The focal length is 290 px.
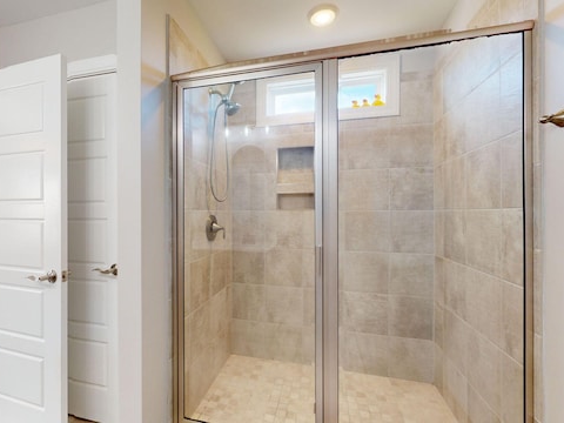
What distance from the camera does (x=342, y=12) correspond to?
1.92 m

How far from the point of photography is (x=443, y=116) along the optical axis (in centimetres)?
192

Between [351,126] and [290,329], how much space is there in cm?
137

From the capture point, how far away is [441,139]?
1.94 metres

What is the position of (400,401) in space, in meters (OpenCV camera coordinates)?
(0.70, 1.15, 1.89)

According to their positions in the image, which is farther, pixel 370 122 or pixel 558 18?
pixel 370 122

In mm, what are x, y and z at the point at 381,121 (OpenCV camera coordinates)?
(628, -587, 2023)

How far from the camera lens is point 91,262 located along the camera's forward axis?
1.59m

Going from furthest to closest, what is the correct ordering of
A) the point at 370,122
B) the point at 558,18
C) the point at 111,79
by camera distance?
the point at 370,122
the point at 111,79
the point at 558,18

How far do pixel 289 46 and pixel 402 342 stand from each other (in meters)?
2.28

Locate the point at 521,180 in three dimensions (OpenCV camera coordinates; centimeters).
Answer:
(95, -13, 133)

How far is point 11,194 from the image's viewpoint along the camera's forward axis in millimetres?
1409

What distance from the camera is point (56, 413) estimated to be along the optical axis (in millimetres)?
1318

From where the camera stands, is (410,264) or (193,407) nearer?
(193,407)

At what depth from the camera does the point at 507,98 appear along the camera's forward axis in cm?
142

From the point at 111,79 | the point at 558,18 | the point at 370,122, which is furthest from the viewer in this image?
the point at 370,122

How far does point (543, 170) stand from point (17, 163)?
93.5 inches

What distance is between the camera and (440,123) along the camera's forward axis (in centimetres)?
195

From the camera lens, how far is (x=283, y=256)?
2.04 m

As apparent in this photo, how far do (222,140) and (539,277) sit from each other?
170 cm

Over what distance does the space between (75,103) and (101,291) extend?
1.12 m

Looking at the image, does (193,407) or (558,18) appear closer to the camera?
(558,18)

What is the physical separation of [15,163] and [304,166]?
1584mm
